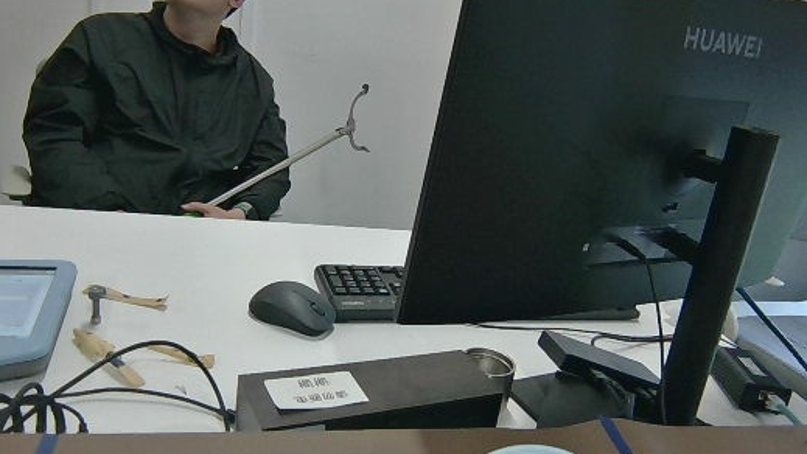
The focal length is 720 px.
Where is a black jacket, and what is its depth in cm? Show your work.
Position in the image: (143, 123)
Opposite edges: (24, 126), (272, 95)
Size in the image = √((272 − 24)² + (126 − 95)²) = 250 px
Physical size ≈ 53.9 cm
Depth = focal length × physical size / size in the image = 720 × 53.9 / 250 = 155.2 cm
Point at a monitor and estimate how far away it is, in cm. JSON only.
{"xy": [602, 76], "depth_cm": 57.9}
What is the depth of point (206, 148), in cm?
159.5
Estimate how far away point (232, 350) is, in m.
0.78
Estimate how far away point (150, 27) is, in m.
1.59
